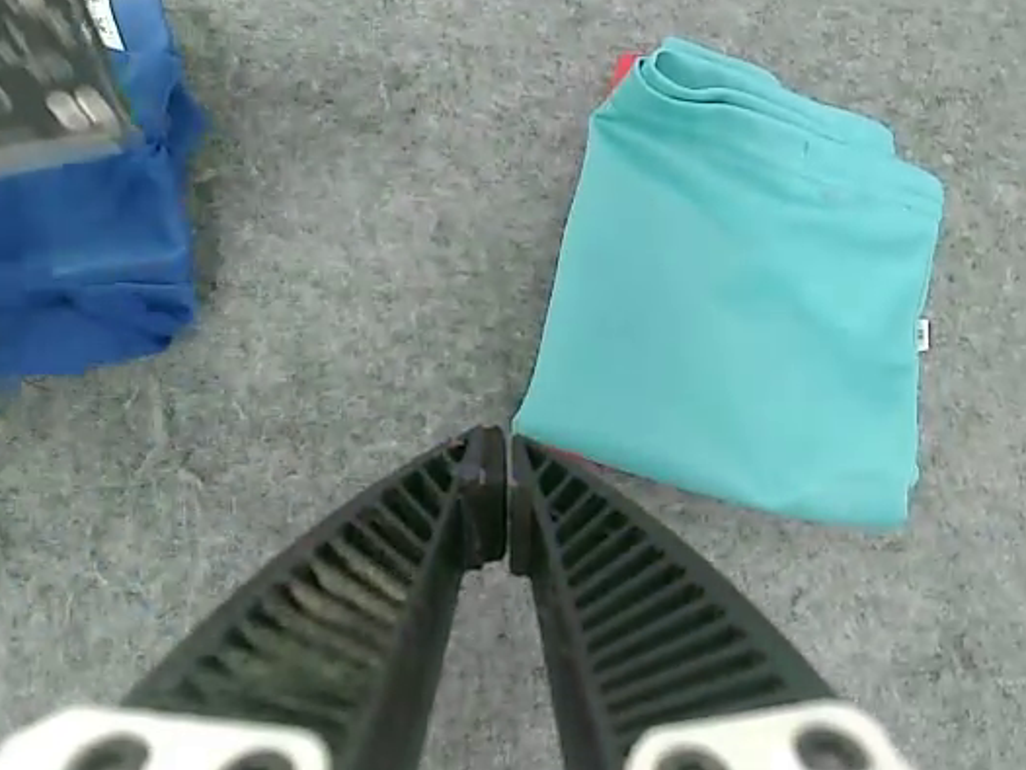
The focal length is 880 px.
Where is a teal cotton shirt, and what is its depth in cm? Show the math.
Position in the image: (728, 349)
Edge pixels: (704, 494), (804, 97)
Size in the image = sqrt((804 - 704)^2 + (494 - 97)^2) = 409 px
Real size ≈ 15.4 cm
Distance from the camera = focal length * real size / size in the image = 880 * 15.4 / 409 = 33.1 cm
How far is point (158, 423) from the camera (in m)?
0.295
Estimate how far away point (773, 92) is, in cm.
33.3
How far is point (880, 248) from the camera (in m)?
0.332
